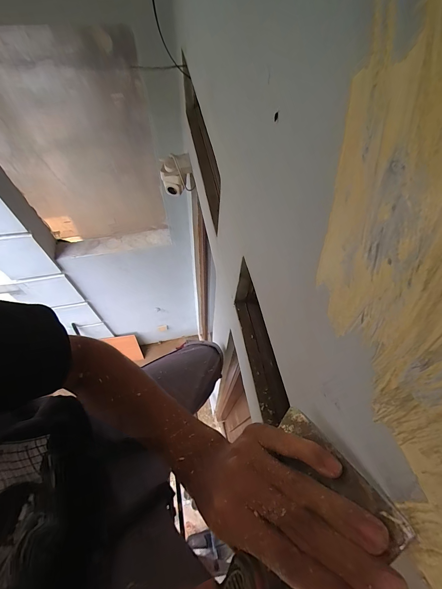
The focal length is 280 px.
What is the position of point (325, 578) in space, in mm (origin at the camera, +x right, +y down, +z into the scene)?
(52, 141, 139)

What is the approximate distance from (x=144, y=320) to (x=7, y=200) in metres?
1.191

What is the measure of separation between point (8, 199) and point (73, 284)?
1.845 ft

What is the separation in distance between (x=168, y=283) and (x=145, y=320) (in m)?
0.435

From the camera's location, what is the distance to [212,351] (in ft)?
2.451

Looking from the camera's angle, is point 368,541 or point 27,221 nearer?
point 368,541

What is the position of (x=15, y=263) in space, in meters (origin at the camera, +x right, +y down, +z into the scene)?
(-0.981, -0.150, 1.343)

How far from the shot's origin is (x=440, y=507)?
0.115 m

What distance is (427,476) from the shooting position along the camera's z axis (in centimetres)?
11.9

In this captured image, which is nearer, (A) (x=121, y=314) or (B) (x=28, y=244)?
(B) (x=28, y=244)

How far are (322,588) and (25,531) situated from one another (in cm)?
31.2

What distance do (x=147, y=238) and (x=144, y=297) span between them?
1.777 feet

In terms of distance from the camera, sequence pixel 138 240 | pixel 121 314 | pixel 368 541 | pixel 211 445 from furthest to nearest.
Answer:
pixel 121 314, pixel 138 240, pixel 211 445, pixel 368 541

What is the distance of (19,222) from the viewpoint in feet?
3.803

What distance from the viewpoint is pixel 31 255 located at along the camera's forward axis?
1.324m

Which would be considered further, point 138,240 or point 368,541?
point 138,240

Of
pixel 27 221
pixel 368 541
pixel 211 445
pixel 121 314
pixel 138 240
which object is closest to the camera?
pixel 368 541

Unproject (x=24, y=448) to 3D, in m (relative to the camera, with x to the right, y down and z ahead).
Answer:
(-0.224, 0.176, 0.320)

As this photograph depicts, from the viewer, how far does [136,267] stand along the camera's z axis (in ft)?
5.462

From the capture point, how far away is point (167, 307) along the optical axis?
2083mm

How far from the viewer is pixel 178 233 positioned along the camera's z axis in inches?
62.57

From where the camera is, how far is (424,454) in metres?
0.119

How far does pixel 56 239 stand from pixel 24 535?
143.6cm
